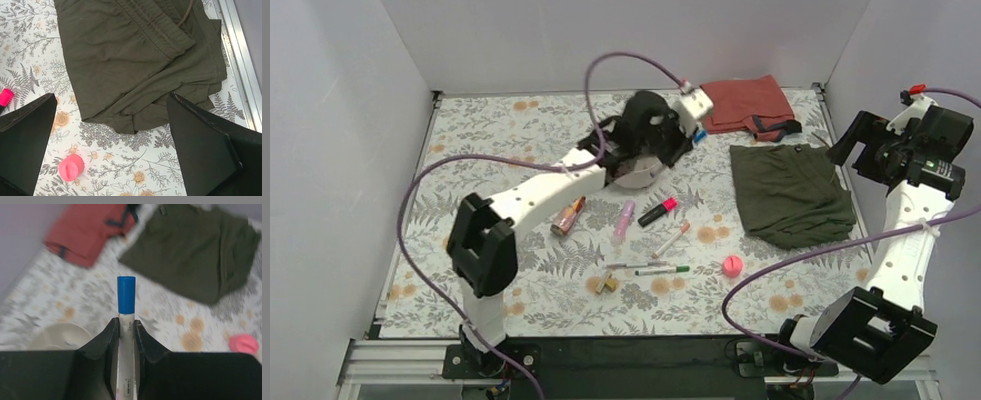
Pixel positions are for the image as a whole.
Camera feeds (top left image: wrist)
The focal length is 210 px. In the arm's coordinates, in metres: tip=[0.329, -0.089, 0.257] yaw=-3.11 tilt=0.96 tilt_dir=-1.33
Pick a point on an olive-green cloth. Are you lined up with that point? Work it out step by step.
Olive-green cloth: pixel (139, 46)
Spot straight below the gripper: (151, 88)
Gap right in the image ≈ -0.017 m
Gap up in the image ≈ 0.071 m
Image right, in the arm's axes = (cos(yaw), sin(yaw)) = (cos(-3.11), sin(-3.11)) = (-1.000, -0.032)
Image up, in the arm's axes = (-sin(yaw), cos(yaw)) = (0.032, -1.000)
Move = gap right · image right + gap up · image up = -0.017 · (-1.000, -0.032) + 0.071 · (0.032, -1.000) = (0.019, -0.070) m
Goal = tip + move = (0.329, -0.089) + (0.019, -0.070) = (0.348, -0.159) m
Length of the move = √(0.019² + (-0.070)²) = 0.073 m
Lined up (within 0.02 m)? 0.073 ≥ 0.02, so no
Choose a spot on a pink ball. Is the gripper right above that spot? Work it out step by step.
Pink ball: pixel (71, 167)
Spot straight below the gripper: (151, 88)
Gap right in the image ≈ -0.150 m
Gap up in the image ≈ -0.148 m
Image right, in the arm's axes = (cos(yaw), sin(yaw)) = (cos(-3.11), sin(-3.11)) = (-1.000, -0.032)
Image up, in the arm's axes = (-sin(yaw), cos(yaw)) = (0.032, -1.000)
Move = gap right · image right + gap up · image up = -0.150 · (-1.000, -0.032) + (-0.148) · (0.032, -1.000) = (0.145, 0.153) m
Goal = tip + move = (0.329, -0.089) + (0.145, 0.153) = (0.474, 0.064) m
Length of the move = √(0.145² + 0.153²) = 0.211 m
Lined up (within 0.02 m)? 0.211 ≥ 0.02, so no
